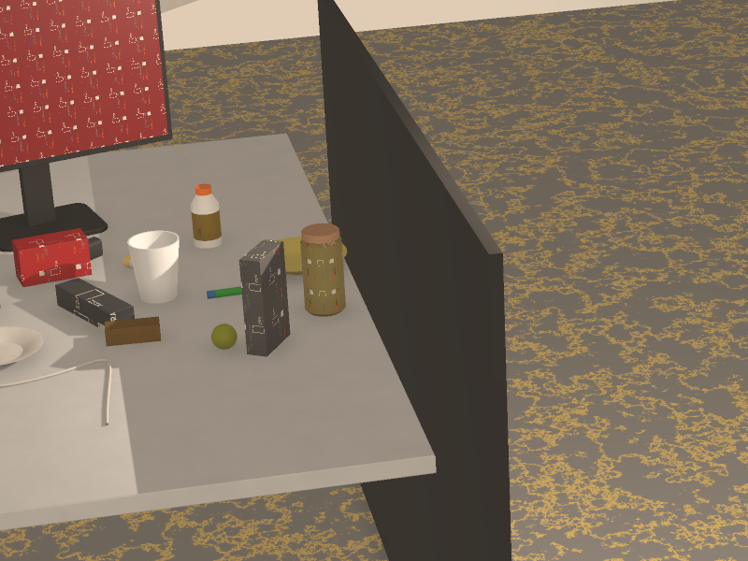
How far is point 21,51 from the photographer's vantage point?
3725 millimetres

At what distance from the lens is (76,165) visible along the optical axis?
13.817 ft

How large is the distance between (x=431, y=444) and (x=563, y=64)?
4.19 m

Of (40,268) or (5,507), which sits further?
(40,268)

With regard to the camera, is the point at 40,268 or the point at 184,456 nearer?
the point at 184,456

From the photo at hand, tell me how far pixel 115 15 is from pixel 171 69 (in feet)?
12.83

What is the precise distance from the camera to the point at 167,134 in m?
3.91

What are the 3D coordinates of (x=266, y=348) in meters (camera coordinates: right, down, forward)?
(-0.176, 0.111, 3.254)

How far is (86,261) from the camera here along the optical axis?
11.879 feet

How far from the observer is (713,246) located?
224.46 inches

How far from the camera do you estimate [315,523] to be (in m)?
4.33

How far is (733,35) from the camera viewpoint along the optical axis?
7.71m

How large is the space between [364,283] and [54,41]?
80.4cm

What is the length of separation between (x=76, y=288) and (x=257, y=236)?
437 millimetres

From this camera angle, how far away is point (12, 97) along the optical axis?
147.49 inches

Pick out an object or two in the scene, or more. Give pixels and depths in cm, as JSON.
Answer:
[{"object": "block", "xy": [132, 331], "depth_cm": 332.7}]

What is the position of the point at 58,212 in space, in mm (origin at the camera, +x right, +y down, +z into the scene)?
(-625, -134, 3920)

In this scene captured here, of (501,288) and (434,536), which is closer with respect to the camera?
(501,288)
